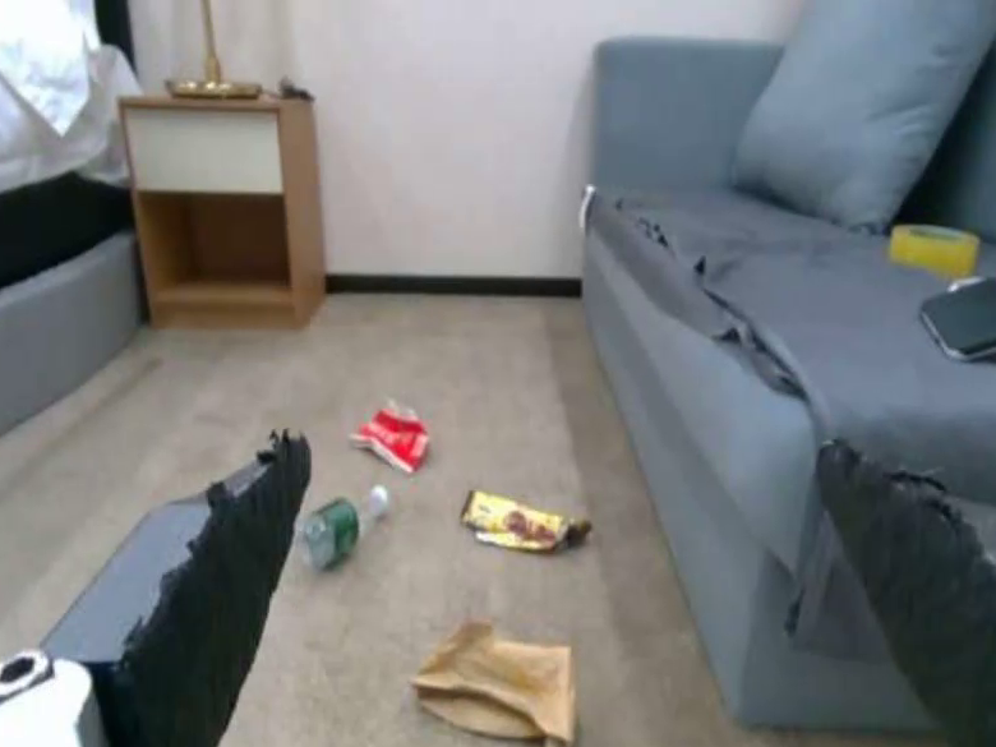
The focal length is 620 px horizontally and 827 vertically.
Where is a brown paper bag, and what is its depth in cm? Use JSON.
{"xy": [499, 686], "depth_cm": 67.9}
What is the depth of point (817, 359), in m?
0.621
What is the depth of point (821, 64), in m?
1.364
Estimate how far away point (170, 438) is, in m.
1.189
